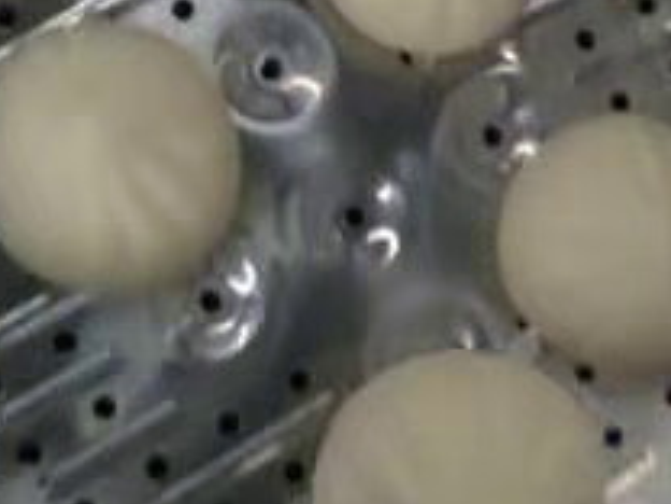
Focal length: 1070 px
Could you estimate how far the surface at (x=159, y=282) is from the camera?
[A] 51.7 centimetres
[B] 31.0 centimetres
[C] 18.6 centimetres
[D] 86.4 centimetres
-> B
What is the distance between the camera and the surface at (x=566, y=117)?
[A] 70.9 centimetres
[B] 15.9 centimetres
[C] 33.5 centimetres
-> C
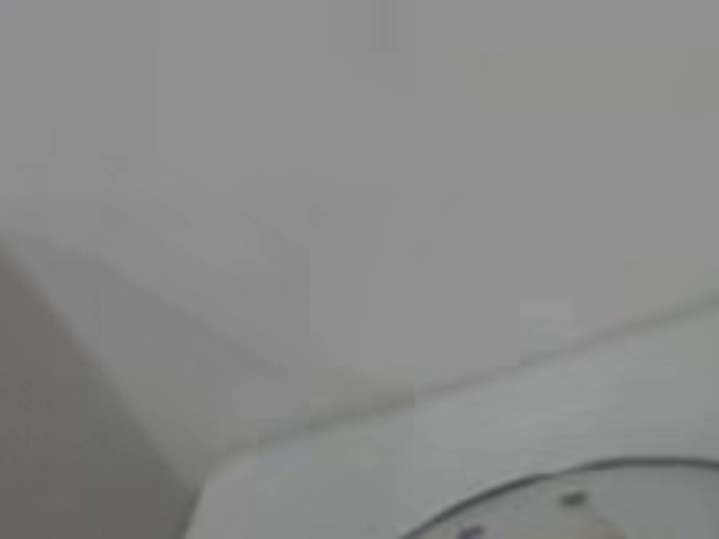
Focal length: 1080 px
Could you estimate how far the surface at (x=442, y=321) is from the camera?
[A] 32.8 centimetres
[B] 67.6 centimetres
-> B
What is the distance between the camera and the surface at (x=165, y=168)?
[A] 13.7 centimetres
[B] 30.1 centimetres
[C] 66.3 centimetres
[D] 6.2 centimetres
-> C
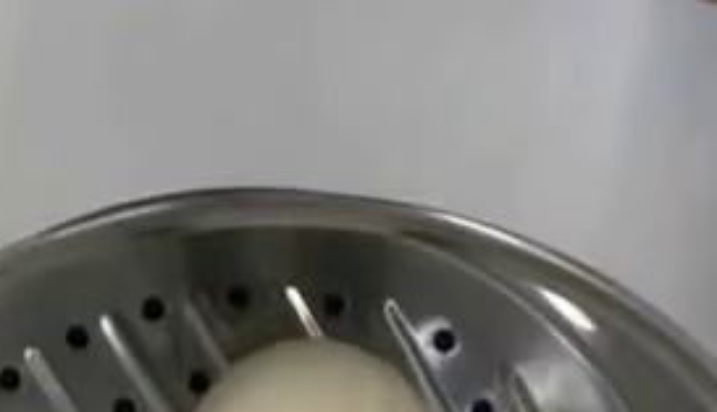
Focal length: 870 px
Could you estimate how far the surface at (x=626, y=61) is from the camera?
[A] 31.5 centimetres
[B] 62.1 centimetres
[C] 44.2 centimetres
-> C
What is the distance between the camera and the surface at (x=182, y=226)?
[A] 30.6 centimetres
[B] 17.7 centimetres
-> B
